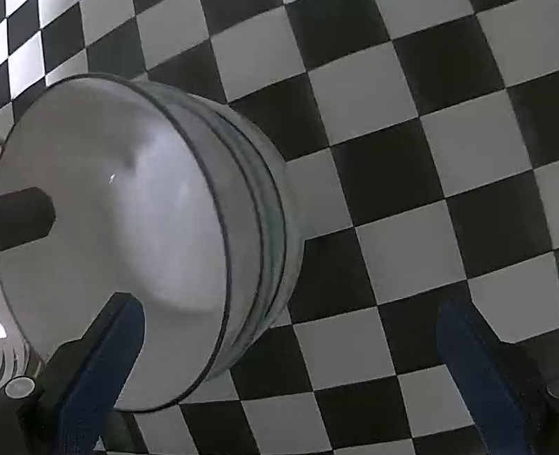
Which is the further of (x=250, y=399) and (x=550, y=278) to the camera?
(x=250, y=399)

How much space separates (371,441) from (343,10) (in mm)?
228

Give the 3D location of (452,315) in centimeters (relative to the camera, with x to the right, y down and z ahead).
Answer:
(4.3, 2.3, 9.9)

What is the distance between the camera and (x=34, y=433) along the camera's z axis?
0.064m

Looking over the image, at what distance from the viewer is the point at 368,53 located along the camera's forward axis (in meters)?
0.191

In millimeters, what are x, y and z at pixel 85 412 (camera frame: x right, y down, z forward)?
(-41, 40, 78)

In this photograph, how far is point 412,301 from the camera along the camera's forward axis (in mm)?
198

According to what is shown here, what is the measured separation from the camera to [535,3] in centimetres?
15.9

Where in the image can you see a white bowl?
(153, 198)

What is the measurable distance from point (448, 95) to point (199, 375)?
15.8 centimetres

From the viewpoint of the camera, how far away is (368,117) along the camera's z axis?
195 mm

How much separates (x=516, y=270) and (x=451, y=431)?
0.093m

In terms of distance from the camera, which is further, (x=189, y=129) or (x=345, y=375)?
(x=345, y=375)

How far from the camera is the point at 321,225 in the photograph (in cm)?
20.8

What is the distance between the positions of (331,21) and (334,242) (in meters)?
0.110

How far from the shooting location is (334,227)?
20.6cm

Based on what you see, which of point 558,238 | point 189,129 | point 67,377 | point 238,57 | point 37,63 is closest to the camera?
point 67,377

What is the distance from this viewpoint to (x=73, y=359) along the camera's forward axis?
0.274 feet
